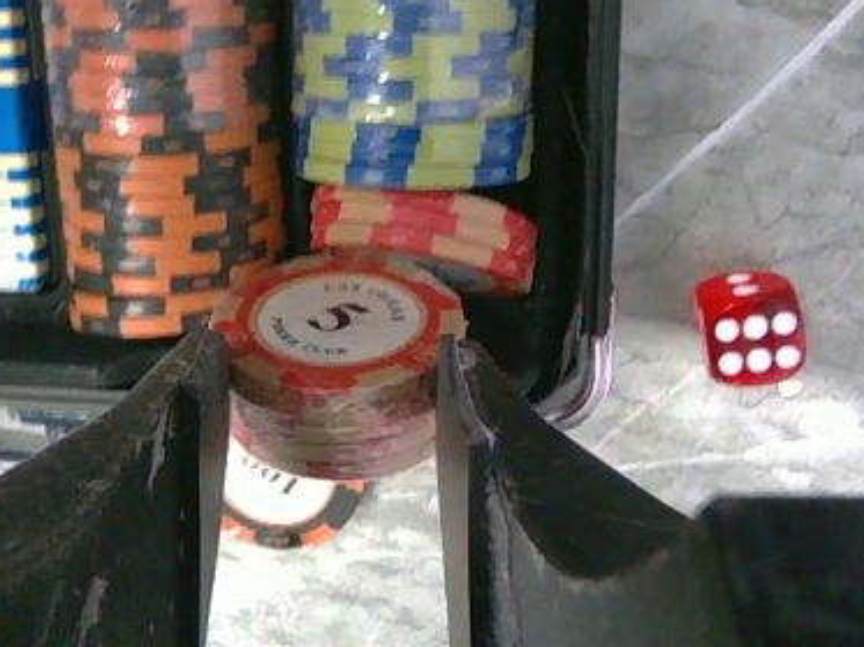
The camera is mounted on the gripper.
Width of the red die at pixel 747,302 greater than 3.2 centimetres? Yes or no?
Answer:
No
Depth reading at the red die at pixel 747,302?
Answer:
The scene depth at the red die at pixel 747,302 is 18.3 centimetres.
